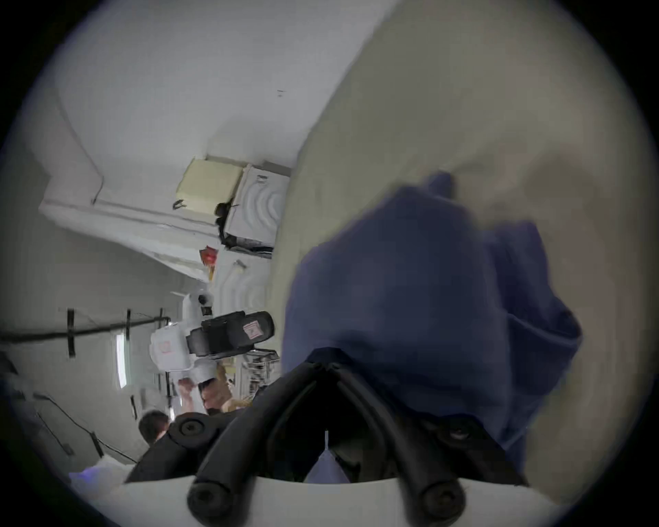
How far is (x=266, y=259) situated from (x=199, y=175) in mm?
895

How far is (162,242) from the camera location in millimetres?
1954

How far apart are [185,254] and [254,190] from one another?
5.701 feet

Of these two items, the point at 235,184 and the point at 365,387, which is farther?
the point at 235,184

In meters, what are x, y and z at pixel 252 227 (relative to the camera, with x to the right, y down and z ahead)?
(-0.530, -0.252, 1.259)

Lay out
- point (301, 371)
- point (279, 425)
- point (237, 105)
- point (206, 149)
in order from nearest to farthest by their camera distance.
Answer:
1. point (279, 425)
2. point (301, 371)
3. point (237, 105)
4. point (206, 149)

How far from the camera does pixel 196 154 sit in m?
1.168

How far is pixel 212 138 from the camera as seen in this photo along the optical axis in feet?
3.482

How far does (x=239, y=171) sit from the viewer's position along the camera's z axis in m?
1.344

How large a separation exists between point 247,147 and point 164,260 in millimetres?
2514

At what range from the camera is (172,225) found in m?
1.832

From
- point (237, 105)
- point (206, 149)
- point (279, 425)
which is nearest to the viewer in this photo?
point (279, 425)

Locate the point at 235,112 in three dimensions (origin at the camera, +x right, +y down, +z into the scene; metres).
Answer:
(-0.597, -0.965, 0.903)

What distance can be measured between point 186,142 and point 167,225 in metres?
1.247

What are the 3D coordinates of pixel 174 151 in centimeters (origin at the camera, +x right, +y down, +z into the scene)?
(-127.2, -92.1, 108.1)

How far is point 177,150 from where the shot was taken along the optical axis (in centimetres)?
107.8

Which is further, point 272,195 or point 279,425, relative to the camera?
point 272,195

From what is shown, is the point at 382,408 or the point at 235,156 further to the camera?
the point at 235,156

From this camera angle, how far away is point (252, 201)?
1274mm

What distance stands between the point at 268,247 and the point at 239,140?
0.829m

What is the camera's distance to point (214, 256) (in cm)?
140.7

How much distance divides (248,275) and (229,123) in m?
1.085

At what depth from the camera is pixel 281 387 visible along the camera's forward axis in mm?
67
